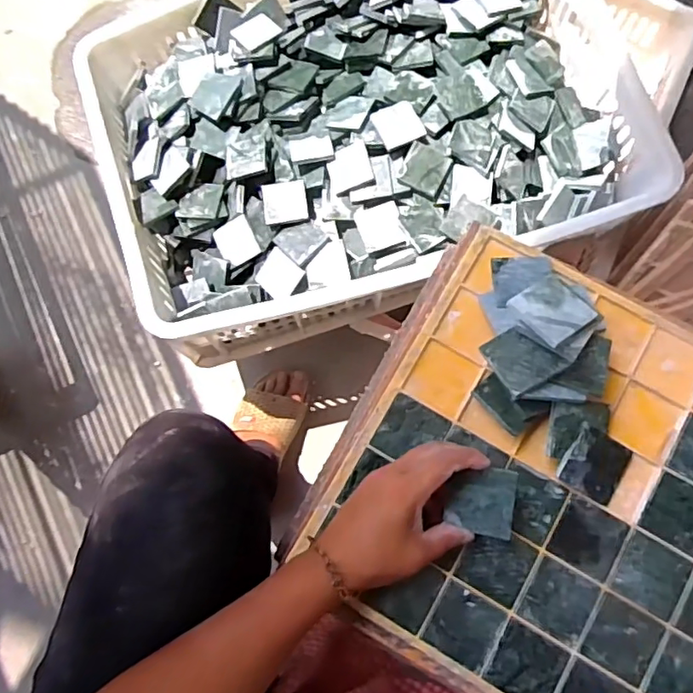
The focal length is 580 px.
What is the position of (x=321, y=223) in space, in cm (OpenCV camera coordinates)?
(-2.9, -14.2, 67.5)

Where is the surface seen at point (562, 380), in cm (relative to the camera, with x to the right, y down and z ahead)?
(16.3, 2.5, 44.3)

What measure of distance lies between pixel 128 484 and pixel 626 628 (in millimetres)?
375

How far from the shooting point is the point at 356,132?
67.5 cm

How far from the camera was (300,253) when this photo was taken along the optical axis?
2.175 ft

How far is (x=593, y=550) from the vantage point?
0.443 m

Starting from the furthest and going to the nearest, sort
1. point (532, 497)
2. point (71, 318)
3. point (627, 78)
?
point (71, 318) → point (627, 78) → point (532, 497)

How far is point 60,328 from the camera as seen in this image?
0.817 metres

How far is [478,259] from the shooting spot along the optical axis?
505mm

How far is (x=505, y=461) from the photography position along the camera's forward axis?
1.529ft

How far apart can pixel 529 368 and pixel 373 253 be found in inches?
11.22

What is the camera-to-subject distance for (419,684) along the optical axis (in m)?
0.584

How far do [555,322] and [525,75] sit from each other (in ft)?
1.305

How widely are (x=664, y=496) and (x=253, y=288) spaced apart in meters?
0.462

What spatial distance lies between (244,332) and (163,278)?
4.38 inches

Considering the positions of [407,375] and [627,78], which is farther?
[627,78]

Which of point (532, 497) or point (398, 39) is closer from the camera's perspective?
point (532, 497)

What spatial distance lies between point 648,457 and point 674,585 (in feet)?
0.308

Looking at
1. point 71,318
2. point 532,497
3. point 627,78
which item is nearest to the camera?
point 532,497

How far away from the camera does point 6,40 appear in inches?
33.97

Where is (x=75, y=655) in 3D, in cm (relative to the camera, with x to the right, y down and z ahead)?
(-17.6, 20.0, 37.9)

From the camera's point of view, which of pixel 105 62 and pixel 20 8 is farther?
pixel 20 8

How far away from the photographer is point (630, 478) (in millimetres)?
462
